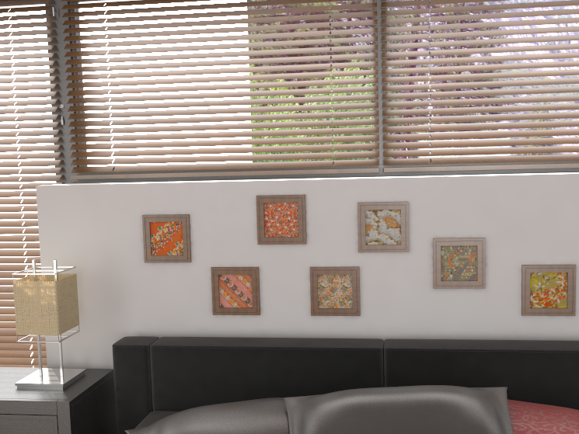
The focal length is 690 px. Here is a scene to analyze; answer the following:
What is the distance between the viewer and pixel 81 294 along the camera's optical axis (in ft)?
9.69

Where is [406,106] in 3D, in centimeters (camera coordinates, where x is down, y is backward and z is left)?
(-47, -294, -50)

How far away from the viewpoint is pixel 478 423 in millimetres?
2024

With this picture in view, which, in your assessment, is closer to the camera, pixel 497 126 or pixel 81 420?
pixel 81 420

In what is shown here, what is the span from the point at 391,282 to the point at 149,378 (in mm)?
1037

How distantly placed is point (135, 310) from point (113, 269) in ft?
0.65

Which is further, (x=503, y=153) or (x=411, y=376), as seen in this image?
(x=503, y=153)

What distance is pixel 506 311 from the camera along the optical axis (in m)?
2.68

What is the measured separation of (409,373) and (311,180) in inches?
33.1

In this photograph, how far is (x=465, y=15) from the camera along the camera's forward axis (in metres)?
2.89

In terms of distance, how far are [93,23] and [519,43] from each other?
1868mm

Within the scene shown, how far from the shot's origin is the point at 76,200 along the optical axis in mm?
2920

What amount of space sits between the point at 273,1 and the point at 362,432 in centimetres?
187

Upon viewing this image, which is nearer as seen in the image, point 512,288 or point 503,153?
point 512,288

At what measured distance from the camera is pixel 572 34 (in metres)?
2.88

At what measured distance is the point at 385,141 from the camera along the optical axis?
9.90ft

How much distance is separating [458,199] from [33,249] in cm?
201

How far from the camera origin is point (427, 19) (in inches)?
114

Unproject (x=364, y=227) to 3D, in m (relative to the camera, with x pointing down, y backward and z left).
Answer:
(0.04, -2.73, -0.30)

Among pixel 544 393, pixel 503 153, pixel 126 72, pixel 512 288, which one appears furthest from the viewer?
pixel 126 72

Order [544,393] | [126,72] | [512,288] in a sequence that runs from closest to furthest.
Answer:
1. [544,393]
2. [512,288]
3. [126,72]

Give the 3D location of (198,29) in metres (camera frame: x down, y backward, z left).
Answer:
(-0.83, -3.07, 0.40)

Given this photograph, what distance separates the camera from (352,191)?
108 inches
